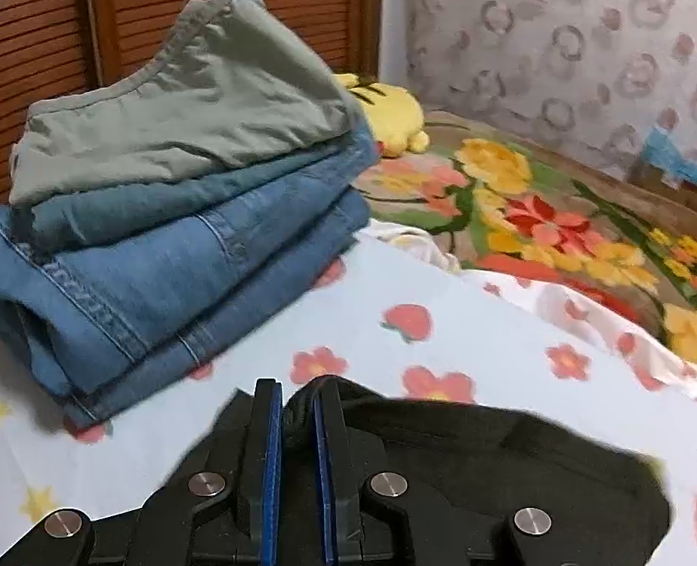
By my estimate, point (619, 100) is 65.1 in from the camera.
The depth of point (457, 542) is 2.9 in.
Point (486, 324) has a depth from the camera of 12.3 in.
Point (504, 404) has a depth from the camera of 10.3 in.
